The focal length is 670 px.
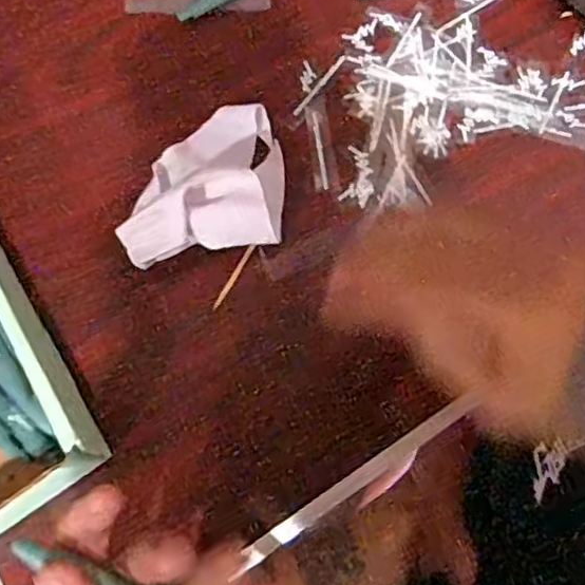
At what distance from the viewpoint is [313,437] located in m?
0.39

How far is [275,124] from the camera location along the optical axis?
1.420 ft

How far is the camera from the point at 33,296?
1.317ft

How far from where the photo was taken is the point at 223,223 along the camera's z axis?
391 millimetres

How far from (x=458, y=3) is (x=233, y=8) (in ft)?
0.53

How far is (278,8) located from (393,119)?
0.12 m

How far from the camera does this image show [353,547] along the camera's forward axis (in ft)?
1.24

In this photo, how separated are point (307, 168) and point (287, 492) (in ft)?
0.62

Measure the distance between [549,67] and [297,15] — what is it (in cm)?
18.2

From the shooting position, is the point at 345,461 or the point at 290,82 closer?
the point at 345,461

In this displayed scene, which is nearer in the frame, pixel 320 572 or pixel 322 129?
pixel 320 572

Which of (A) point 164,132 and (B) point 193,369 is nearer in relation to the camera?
(B) point 193,369

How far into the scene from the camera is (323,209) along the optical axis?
414 millimetres

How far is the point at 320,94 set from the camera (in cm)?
43.7

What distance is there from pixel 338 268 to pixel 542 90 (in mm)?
190

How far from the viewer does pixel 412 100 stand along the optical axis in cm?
43.2

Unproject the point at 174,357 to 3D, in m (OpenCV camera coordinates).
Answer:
(-0.064, 0.034, 0.392)

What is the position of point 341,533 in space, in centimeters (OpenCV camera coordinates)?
(2.8, 12.6, 37.8)

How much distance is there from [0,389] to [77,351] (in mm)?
40

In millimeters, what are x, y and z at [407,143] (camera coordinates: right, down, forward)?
(75, -98, 425)

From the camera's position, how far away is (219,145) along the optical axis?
1.387 feet
